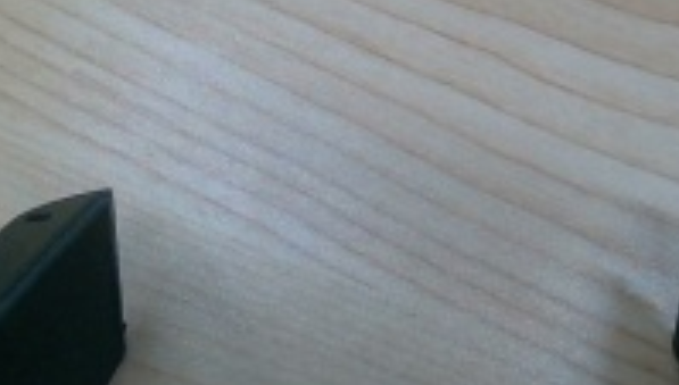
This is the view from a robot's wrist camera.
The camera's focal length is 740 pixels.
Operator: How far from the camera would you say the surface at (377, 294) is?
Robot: 4.2 inches
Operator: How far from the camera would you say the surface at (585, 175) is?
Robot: 4.6 inches
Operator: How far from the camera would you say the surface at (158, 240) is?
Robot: 4.3 inches
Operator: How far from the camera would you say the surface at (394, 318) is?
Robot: 4.1 inches
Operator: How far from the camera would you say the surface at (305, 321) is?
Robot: 4.1 inches
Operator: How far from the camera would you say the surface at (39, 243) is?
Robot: 2.9 inches
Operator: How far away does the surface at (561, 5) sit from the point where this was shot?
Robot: 5.2 inches
